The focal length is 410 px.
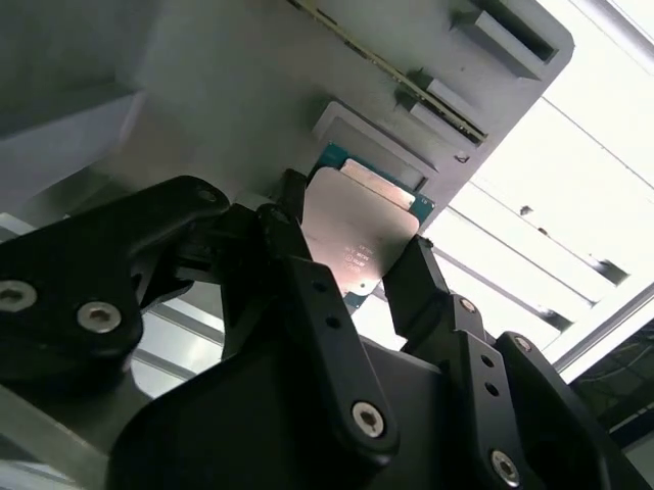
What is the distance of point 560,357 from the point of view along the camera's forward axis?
9.80 inches

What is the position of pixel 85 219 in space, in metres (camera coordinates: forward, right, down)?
(0.079, -0.048, -0.005)

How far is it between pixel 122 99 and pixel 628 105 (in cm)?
21.8

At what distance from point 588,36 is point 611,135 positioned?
1.87 inches

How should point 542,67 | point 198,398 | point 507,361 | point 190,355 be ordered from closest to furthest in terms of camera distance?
point 198,398 → point 507,361 → point 542,67 → point 190,355

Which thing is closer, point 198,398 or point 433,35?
point 198,398

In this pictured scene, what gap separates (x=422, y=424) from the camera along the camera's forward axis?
74 mm

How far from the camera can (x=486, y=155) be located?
0.600 ft

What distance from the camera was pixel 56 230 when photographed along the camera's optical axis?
74mm

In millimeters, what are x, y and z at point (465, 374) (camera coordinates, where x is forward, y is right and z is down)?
(85, 30, 28)

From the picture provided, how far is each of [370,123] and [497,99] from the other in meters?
0.06

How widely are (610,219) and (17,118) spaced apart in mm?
253

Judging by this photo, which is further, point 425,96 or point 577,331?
point 577,331

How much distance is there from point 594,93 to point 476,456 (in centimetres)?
17.9

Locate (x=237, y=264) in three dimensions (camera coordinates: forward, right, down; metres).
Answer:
(0.107, -0.023, 0.006)

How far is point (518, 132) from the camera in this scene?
0.609 ft

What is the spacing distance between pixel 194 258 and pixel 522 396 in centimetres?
8.9

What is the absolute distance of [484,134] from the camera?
0.15 metres

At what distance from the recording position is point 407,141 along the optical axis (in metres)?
0.18

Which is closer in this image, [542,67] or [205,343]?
[542,67]

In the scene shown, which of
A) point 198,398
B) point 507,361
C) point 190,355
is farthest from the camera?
point 190,355

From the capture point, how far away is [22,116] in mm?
113

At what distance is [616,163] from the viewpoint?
0.19 metres
